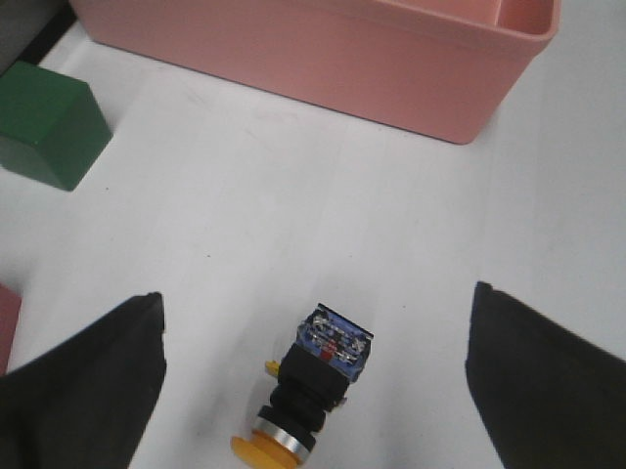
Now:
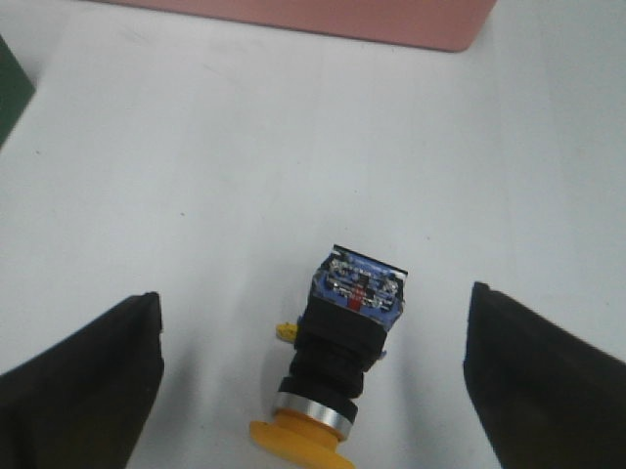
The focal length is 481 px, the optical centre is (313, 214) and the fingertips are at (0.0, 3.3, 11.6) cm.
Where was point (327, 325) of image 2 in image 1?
[301, 370]
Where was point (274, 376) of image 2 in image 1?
[258, 402]
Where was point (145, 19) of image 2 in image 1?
[206, 84]
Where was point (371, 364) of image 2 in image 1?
[333, 406]
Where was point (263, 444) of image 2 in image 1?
[240, 456]
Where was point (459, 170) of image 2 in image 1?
[441, 249]
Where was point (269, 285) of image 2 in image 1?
[266, 327]
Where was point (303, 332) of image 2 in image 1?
[283, 372]
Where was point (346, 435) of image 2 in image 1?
[304, 460]
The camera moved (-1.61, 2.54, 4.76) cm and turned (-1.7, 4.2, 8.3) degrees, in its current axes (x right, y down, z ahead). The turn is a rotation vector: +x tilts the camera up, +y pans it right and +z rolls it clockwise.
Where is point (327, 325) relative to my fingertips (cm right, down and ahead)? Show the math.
Match in image 1: (301, 370)
Lens distortion: small
Corrected for the turn = (301, 370) rotated by (1.7, -4.2, -8.3) degrees = (288, 357)
Disparity in x = 288 - 327 = -39 px
Pixels from centre = 288 - 313 = -25 px
Depth = (focal length * move right - pixels from centre * move ahead) / disparity = (481 * (-1.61) - (-25) * 4.76) / (-39) = (-774.41 - (-119)) / (-39) = -655.41 / (-39) = 16.8 cm
Right of the camera = (x - centre x) * depth / focal length = (327 - 313) * 16.8 / 481 = 0.5 cm
Down from the camera = (y - centre y) * depth / focal length = (325 - 214) * 16.8 / 481 = 3.9 cm
Offset = (right, down, depth) - fingertips = (0.5, 3.9, 16.8) - (0.0, 3.3, 11.6) = (0.5, 0.6, 5.2) cm
Between the fingers? no
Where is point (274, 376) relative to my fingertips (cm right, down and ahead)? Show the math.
Match in image 1: (258, 402)
Lens distortion: small
Corrected for the turn = (258, 402) rotated by (1.7, -4.2, -8.3) degrees = (250, 396)
Disparity in x = 250 - 274 = -24 px
Pixels from centre = 250 - 313 = -63 px
Depth = (focal length * move right - pixels from centre * move ahead) / disparity = (481 * (-1.61) - (-63) * 4.76) / (-24) = (-774.41 - (-299.88)) / (-24) = -474.53 / (-24) = 19.8 cm
Right of the camera = (x - centre x) * depth / focal length = (274 - 313) * 19.8 / 481 = -1.6 cm
Down from the camera = (y - centre y) * depth / focal length = (376 - 214) * 19.8 / 481 = 6.7 cm
Offset = (right, down, depth) - fingertips = (-1.6, 6.7, 19.8) - (0.0, 3.3, 11.6) = (-1.6, 3.4, 8.2) cm
Between the fingers? no
